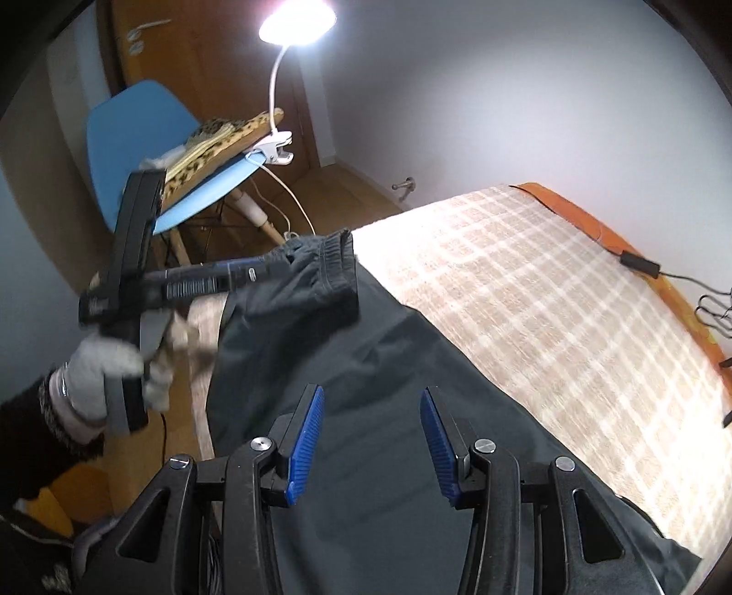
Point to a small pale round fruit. I don't see a small pale round fruit.
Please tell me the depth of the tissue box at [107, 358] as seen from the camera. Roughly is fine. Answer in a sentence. This photo doesn't show any tissue box.
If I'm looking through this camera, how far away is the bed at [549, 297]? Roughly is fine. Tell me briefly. Close to 0.24 metres.
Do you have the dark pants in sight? yes
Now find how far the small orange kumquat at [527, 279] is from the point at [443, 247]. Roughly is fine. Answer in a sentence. I can't find the small orange kumquat in this picture.
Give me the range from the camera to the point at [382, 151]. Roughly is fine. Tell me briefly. 0.84 metres from the camera.
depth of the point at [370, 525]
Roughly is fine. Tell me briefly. Looks like 0.14 metres.
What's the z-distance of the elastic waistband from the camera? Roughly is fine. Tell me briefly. Somewhere near 0.28 metres.
